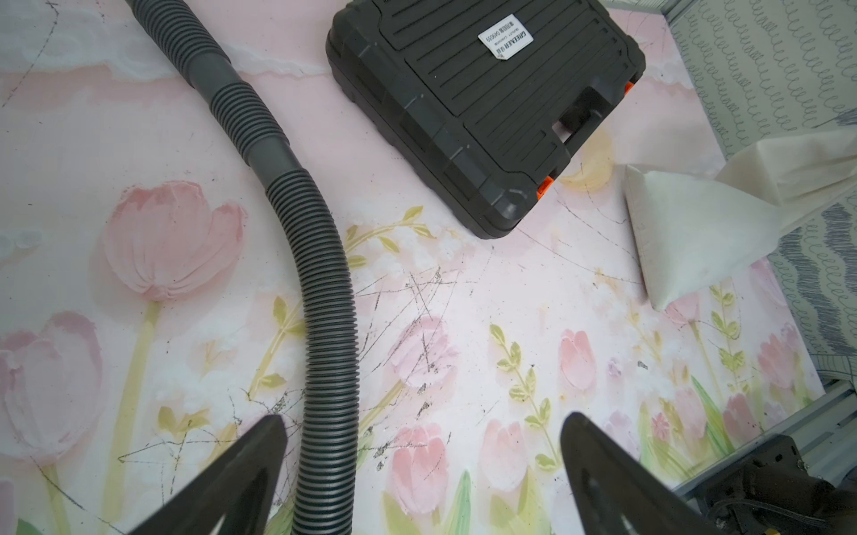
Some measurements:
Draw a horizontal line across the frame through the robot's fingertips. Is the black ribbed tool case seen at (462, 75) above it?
Yes.

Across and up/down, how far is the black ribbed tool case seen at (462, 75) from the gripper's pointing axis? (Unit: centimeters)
The alignment correction needed for the black ribbed tool case seen at (462, 75) in the end effector's frame is 4.3 cm right and 10.9 cm up.

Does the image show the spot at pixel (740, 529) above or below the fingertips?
The spot at pixel (740, 529) appears below the fingertips in the image.

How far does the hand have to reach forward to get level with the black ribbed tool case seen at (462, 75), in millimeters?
The black ribbed tool case seen at (462, 75): 311 mm.

